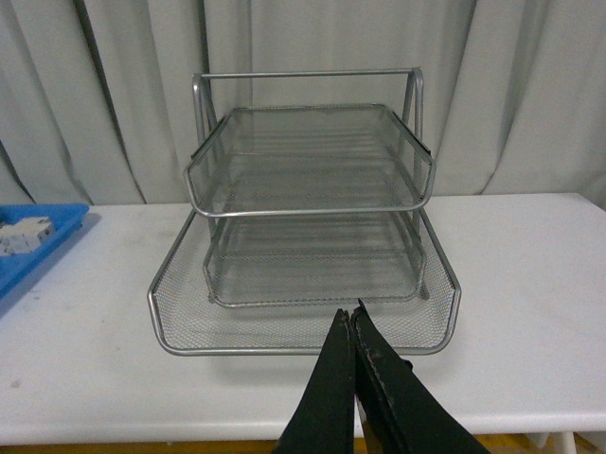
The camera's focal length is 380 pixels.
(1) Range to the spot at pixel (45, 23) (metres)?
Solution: Estimated at 0.56 m.
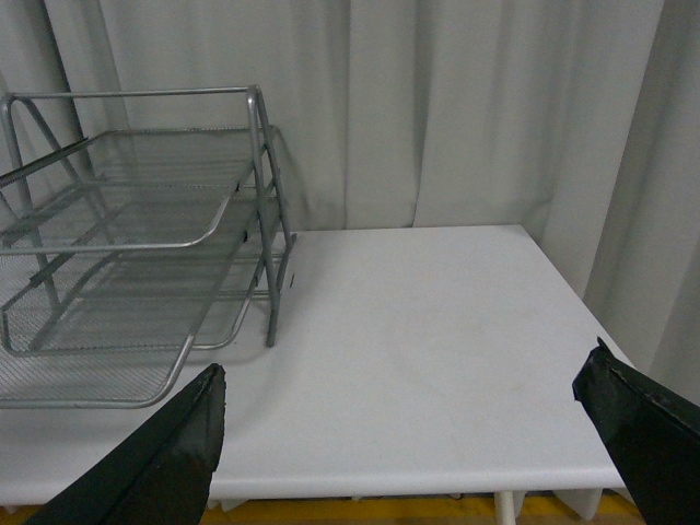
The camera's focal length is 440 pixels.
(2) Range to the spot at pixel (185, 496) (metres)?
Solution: Estimated at 0.08 m.
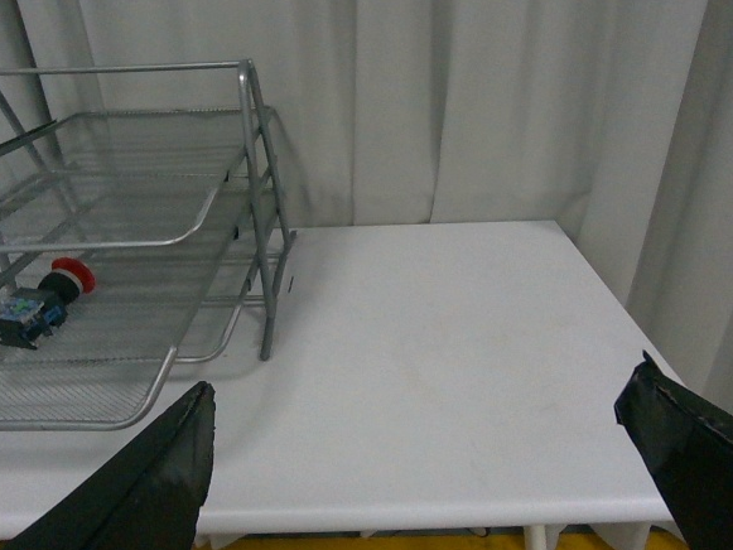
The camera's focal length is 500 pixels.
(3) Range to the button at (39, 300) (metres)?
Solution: Estimated at 0.47 m.
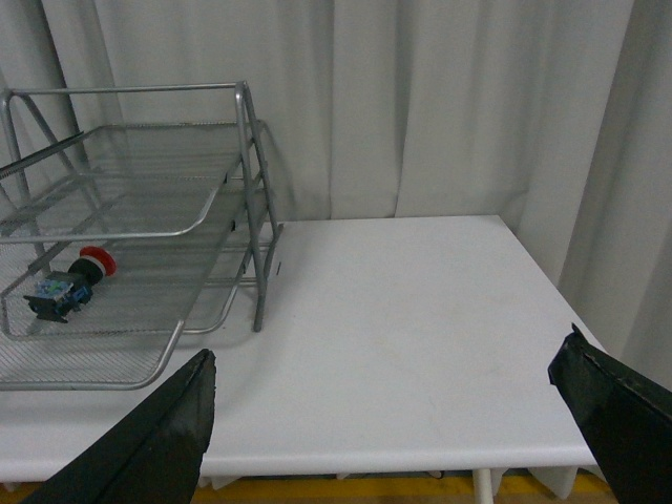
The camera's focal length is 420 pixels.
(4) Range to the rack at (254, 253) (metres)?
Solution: Estimated at 0.52 m.
